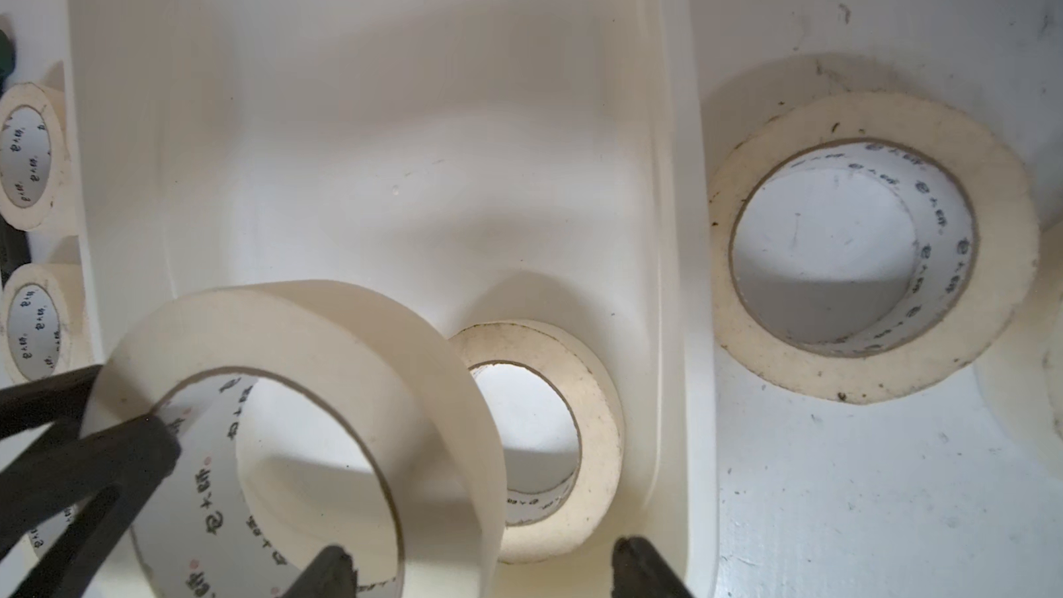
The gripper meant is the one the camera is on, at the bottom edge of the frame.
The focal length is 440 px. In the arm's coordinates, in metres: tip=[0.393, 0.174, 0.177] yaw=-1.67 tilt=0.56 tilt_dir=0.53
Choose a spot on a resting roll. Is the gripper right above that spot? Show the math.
Resting roll: at (597, 411)
Where the gripper would land: (493, 546)
Error right in the picture ~ 0.013 m
Error up in the picture ~ 0.008 m
Picture right, in the arm's axes = (cos(yaw), sin(yaw)) = (cos(-1.67), sin(-1.67)) = (-0.099, -0.995)
Picture up, in the arm's axes = (-sin(yaw), cos(yaw)) = (0.995, -0.099)
Move = error right * picture right + error up * picture up = 0.013 * (-0.099, -0.995) + 0.008 * (0.995, -0.099) = (0.007, -0.014) m
New position = tip + move = (0.393, 0.174) + (0.007, -0.014) = (0.400, 0.160) m
Length of the move = sqrt(0.007**2 + (-0.014)**2) = 0.016 m
Lined up (within 0.02 m)? 0.016 < 0.02, so yes
